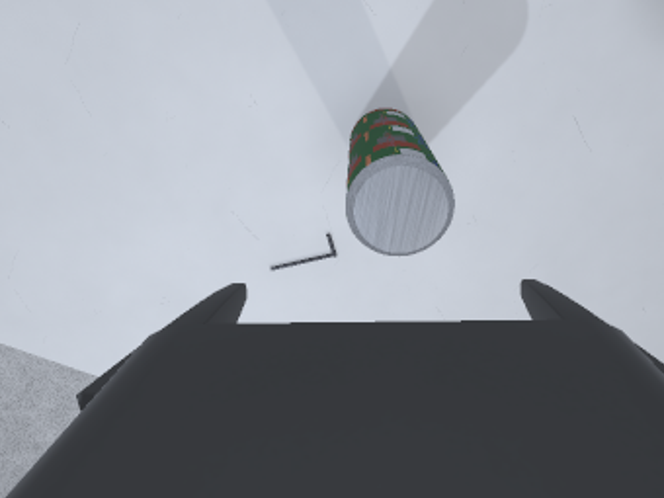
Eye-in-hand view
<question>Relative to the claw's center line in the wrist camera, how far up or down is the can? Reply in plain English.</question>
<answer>Nudge it 9 mm up.</answer>
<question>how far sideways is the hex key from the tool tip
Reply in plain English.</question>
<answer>Roughly 59 mm to the left.</answer>
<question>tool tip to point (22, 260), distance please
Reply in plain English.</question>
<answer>375 mm away.</answer>
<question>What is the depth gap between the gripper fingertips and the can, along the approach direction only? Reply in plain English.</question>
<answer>The can: 83 mm.</answer>
